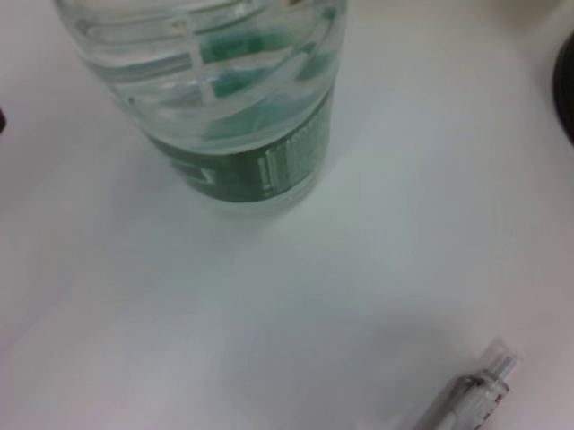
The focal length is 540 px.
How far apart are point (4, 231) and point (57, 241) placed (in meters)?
0.021

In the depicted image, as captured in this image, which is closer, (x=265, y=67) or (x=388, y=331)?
(x=265, y=67)

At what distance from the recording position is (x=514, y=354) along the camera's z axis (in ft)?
0.634

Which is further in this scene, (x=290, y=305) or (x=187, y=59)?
(x=290, y=305)

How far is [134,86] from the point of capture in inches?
4.08

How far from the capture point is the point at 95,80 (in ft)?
0.712

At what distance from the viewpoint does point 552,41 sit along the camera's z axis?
8.55 inches

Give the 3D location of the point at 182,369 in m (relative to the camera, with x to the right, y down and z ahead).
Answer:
(-0.039, 0.054, 0.194)

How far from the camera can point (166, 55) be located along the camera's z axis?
0.318 ft

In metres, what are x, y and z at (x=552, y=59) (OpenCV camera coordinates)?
(0.102, -0.062, 0.216)

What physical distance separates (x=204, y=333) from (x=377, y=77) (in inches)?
4.67

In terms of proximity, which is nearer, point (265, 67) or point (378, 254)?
point (265, 67)

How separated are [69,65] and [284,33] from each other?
0.149 m

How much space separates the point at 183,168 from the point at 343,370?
93 millimetres

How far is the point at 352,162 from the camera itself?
20.9cm

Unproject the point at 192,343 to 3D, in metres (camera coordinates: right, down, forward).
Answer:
(-0.036, 0.046, 0.195)

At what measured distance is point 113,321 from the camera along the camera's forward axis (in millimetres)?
197

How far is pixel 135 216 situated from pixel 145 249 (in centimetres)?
1.3

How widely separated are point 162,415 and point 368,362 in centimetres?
7.4

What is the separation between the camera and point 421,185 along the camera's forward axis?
206 millimetres

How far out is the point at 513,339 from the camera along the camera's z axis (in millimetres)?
194
